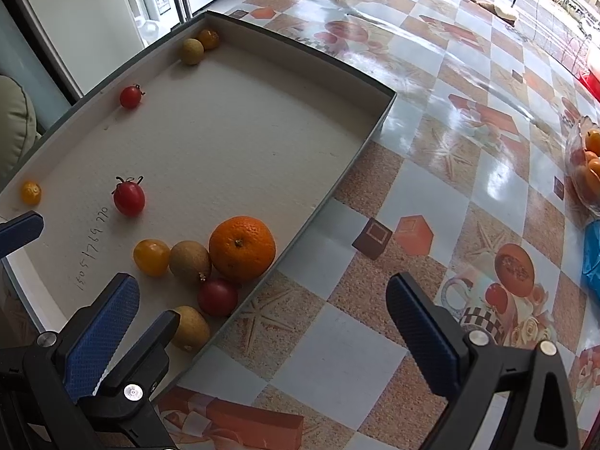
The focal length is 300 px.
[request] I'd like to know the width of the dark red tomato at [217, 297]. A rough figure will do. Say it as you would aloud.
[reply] two centimetres
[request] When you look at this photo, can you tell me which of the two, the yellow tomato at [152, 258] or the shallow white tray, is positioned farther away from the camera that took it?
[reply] the shallow white tray
